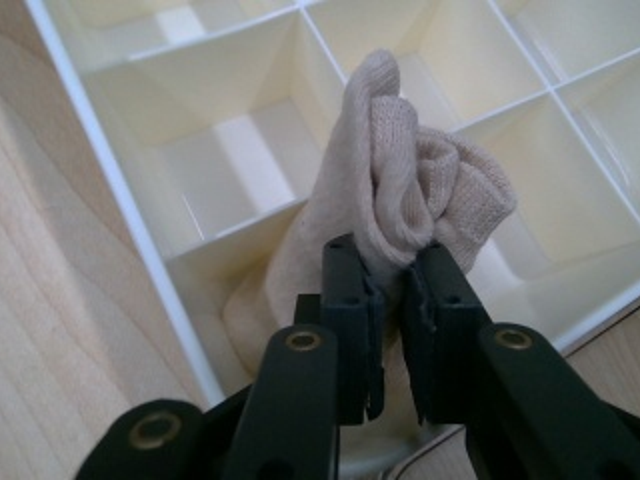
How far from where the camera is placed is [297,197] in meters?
0.17

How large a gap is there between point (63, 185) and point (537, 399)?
0.17 m

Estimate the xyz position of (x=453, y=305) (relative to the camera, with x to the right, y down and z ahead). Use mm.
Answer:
(23, 11, 74)

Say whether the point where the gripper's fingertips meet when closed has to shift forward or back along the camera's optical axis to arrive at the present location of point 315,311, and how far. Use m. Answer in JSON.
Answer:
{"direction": "back", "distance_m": 0.026}

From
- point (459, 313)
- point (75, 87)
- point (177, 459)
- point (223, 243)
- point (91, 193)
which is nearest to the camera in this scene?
point (177, 459)

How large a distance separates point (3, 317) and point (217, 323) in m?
0.07

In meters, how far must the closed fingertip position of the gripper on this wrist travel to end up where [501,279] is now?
0.08

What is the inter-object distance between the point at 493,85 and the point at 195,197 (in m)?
0.12

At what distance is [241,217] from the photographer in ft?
0.55

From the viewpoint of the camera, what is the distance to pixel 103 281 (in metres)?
0.15

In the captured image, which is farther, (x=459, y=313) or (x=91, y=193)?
(x=91, y=193)

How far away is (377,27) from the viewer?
6.60 inches

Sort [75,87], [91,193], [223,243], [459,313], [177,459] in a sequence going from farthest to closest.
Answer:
[91,193]
[223,243]
[75,87]
[459,313]
[177,459]

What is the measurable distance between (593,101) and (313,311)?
0.18 metres

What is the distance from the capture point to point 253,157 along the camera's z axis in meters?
0.17

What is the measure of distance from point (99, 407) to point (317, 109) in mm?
126

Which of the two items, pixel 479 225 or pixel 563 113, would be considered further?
pixel 563 113

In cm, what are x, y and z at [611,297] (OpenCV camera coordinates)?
(6.9, 1.3, 9.9)

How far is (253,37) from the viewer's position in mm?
142

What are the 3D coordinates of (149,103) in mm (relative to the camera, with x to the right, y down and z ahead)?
(-57, -46, 147)

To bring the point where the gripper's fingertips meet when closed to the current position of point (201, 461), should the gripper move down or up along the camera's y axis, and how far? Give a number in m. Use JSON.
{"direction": "down", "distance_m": 0.022}

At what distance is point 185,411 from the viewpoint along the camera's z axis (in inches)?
2.35

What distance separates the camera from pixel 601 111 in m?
0.19

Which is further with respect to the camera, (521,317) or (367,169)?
(521,317)

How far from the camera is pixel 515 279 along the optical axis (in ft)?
0.56

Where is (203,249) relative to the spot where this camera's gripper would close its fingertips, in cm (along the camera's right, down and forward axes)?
(-4.8, -0.4, 1.5)

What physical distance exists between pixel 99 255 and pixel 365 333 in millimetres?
119
